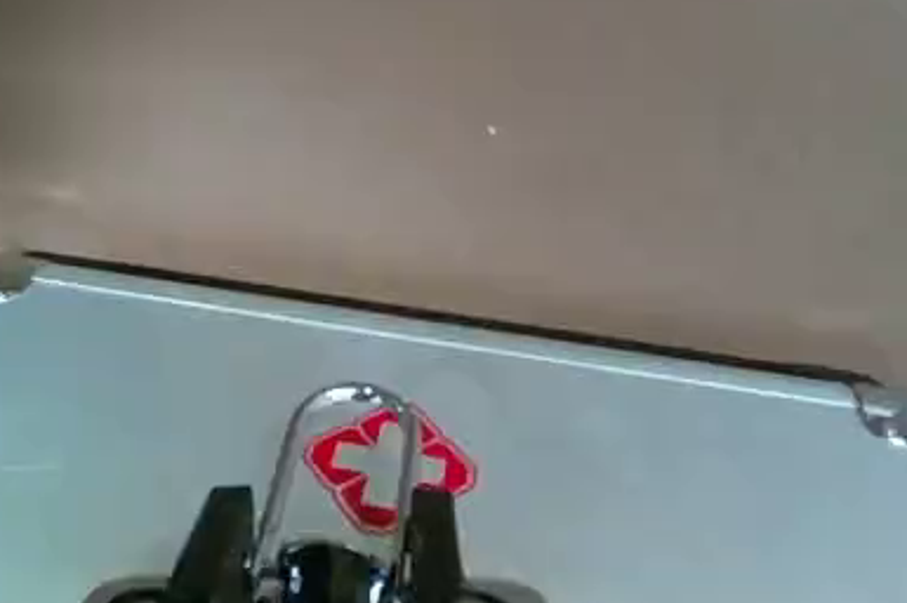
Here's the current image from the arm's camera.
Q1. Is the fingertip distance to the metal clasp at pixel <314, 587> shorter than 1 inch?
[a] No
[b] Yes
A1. b

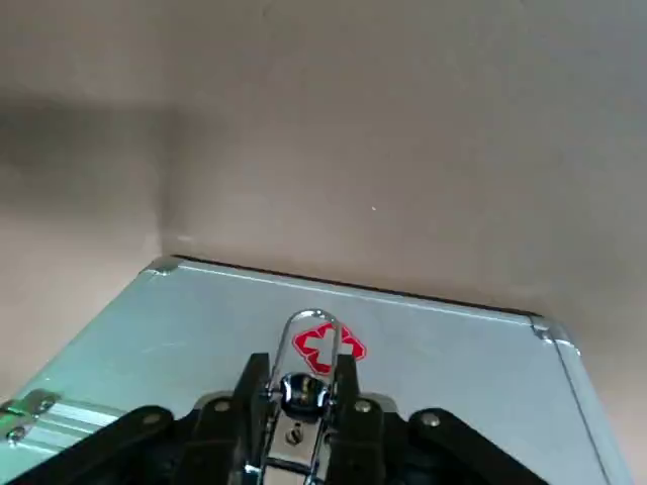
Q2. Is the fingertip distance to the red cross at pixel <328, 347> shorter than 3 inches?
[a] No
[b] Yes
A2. b

